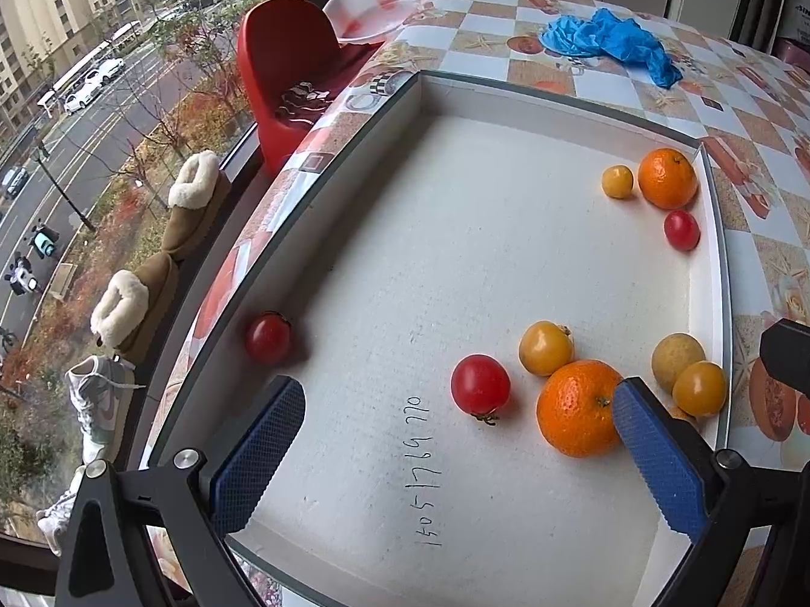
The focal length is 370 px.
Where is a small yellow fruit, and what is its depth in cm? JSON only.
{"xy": [546, 347], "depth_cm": 14.5}
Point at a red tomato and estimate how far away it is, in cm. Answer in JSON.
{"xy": [481, 384], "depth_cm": 13.4}
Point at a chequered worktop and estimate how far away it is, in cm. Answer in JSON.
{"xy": [776, 257], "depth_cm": 19.4}
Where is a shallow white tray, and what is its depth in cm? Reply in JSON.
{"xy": [551, 100], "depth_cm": 23.1}
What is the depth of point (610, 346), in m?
0.164
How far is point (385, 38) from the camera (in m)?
0.901
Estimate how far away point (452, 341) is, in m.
0.166
